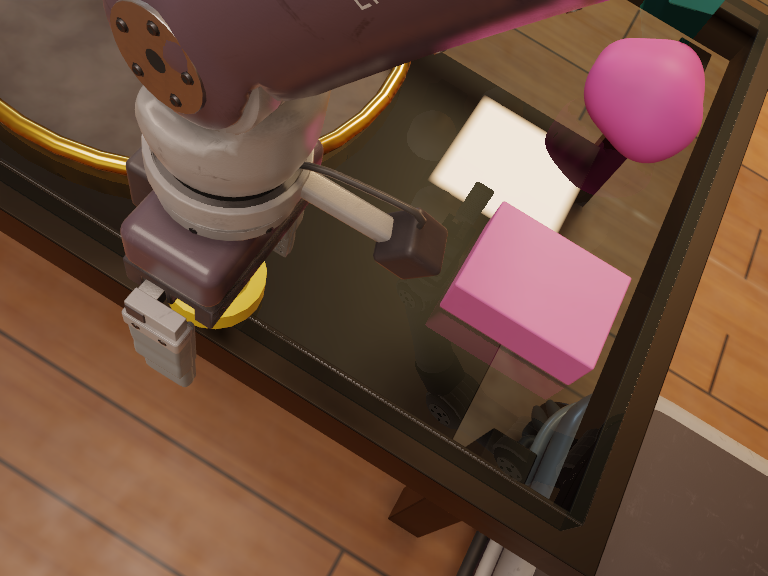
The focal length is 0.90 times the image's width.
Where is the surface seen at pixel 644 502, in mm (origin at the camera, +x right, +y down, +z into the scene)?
(294, 242, 785)

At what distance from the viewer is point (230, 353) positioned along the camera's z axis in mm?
582

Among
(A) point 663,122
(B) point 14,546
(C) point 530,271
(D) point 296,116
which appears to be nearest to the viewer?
(D) point 296,116

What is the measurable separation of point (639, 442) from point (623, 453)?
21mm

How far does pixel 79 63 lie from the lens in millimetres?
610

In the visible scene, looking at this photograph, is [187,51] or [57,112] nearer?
[187,51]

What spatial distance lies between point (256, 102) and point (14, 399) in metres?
0.859

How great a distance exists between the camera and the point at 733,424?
1.143 m

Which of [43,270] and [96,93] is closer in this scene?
[96,93]

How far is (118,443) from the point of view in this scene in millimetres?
919

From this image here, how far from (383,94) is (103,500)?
0.622 meters

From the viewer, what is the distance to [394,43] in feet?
0.520

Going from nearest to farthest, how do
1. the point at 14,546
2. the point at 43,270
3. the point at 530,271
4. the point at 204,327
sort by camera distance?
1. the point at 204,327
2. the point at 530,271
3. the point at 14,546
4. the point at 43,270

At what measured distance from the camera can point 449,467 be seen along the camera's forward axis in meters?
0.582

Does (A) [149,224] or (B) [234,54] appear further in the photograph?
(A) [149,224]

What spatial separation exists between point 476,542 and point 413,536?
112 millimetres

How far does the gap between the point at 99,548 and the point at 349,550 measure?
31.5 centimetres

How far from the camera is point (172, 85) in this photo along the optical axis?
0.211 metres

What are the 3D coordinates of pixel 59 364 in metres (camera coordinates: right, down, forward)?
(-0.440, 0.104, 0.944)

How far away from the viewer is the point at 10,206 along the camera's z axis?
592mm

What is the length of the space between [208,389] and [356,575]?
0.321m

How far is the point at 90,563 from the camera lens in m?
0.853

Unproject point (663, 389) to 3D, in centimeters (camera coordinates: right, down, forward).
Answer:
(45.9, 16.7, 114.1)
